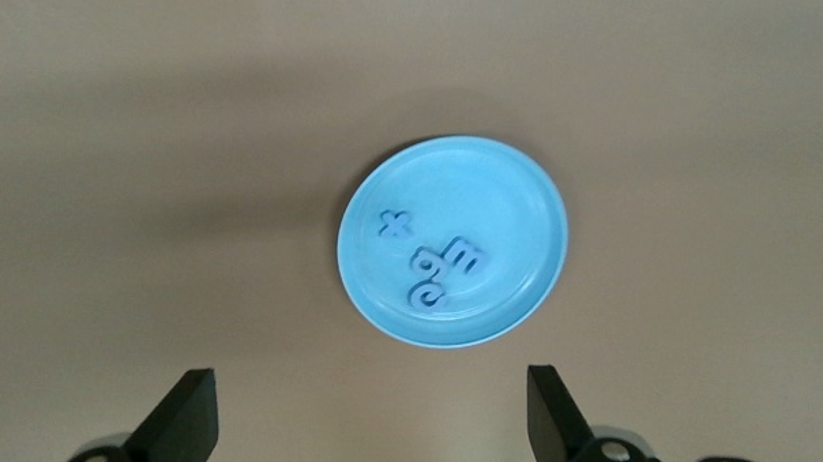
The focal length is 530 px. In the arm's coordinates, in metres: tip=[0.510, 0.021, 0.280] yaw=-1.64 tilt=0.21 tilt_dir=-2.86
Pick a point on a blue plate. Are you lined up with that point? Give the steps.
Blue plate: at (453, 241)
Where the gripper would land: (363, 148)
Error right in the image ≈ 0.076 m
Error up in the image ≈ -0.086 m
Image right, in the arm's axes = (cos(yaw), sin(yaw)) = (cos(-1.64), sin(-1.64)) = (-0.069, -0.998)
Image up, in the arm's axes = (-sin(yaw), cos(yaw)) = (0.998, -0.069)
Move = error right · image right + error up · image up = 0.076 · (-0.069, -0.998) + (-0.086) · (0.998, -0.069) = (-0.091, -0.070) m
Target = tip + move = (0.510, 0.021) + (-0.091, -0.070) = (0.419, -0.049) m
Length of the move = √((-0.091)² + (-0.070)²) = 0.115 m
Lined up (within 0.02 m)? 0.115 ≥ 0.02, so no
